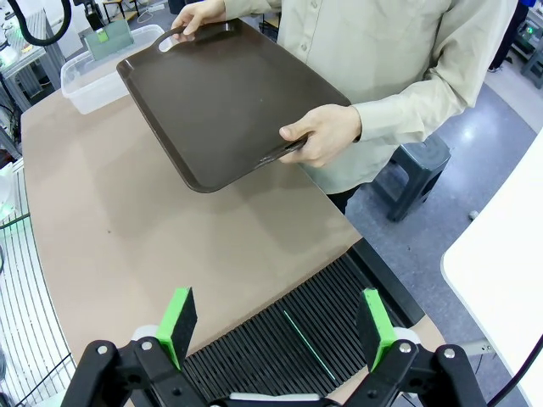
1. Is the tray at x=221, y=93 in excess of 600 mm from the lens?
no
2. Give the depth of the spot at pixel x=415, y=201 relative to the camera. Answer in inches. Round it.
Looks like 56 in.
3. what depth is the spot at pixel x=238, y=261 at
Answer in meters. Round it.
Roughly 0.54 m from the viewpoint.
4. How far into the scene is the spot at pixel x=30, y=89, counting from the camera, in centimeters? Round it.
The spot at pixel x=30, y=89 sits about 165 cm away.
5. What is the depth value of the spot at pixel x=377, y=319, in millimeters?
Roughly 106 mm.
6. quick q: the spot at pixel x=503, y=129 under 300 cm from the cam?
yes
